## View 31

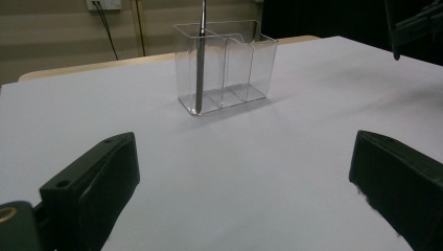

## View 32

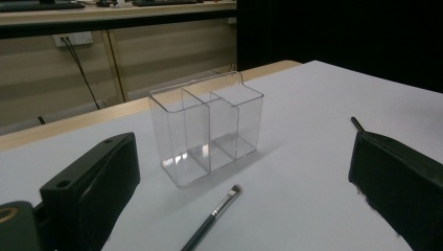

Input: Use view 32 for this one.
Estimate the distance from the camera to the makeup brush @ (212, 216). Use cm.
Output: Maybe 22.6 cm.
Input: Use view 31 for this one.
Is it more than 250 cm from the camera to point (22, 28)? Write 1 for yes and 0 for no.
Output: 0
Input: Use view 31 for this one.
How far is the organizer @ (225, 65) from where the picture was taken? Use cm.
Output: That's 27.3 cm.
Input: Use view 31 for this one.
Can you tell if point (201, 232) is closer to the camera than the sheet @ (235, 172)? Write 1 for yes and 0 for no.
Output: 1
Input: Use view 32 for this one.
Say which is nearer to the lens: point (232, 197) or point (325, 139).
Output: Point (232, 197) sits closer.
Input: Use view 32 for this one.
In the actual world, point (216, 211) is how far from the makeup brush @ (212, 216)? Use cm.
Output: Straight line: 0.9 cm.
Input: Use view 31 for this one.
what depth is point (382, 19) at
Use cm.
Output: About 102.5 cm from the camera.
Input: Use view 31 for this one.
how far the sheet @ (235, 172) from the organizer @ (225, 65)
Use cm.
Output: About 13.0 cm, straight-line.
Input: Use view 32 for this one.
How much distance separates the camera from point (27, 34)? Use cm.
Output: Somewhere near 80.4 cm.
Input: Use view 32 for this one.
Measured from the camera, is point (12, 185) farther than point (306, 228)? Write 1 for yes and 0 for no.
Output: 1
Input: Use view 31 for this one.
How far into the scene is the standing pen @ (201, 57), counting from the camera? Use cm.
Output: About 25.3 cm.
